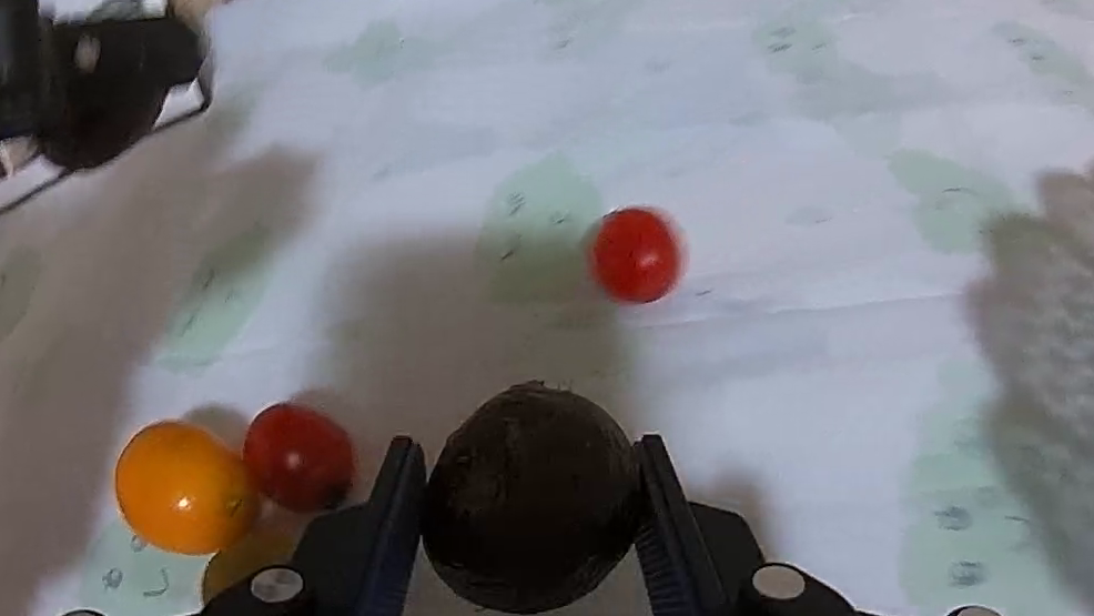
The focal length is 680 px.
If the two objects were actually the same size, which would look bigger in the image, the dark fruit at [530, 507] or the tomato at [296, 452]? the dark fruit
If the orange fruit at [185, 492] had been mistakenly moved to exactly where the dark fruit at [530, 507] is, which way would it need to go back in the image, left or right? left
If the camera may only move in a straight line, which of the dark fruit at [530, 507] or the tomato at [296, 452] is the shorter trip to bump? the dark fruit
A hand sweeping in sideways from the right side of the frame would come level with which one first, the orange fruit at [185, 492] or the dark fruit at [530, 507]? the dark fruit
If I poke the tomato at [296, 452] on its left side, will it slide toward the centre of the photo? yes
